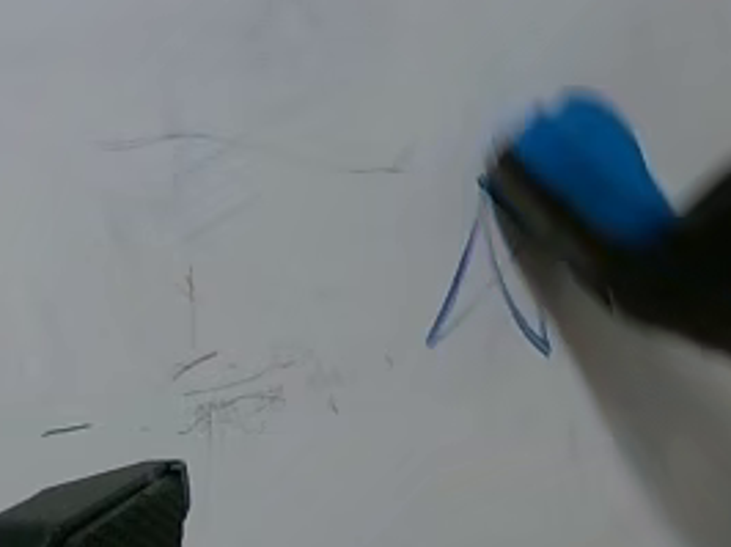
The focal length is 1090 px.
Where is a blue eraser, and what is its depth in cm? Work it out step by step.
Pixel: (575, 147)
Opposite edges: (540, 110), (665, 235)
Apparent size = sqrt((665 - 540)^2 + (235 - 110)^2) = 177 px
Actual size ≈ 3.2 cm
Distance from the camera = focal length * actual size / apparent size = 1090 * 3.2 / 177 = 19.7 cm
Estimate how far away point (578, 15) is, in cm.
21.8
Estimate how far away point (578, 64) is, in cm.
21.8
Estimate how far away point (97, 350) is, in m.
0.14
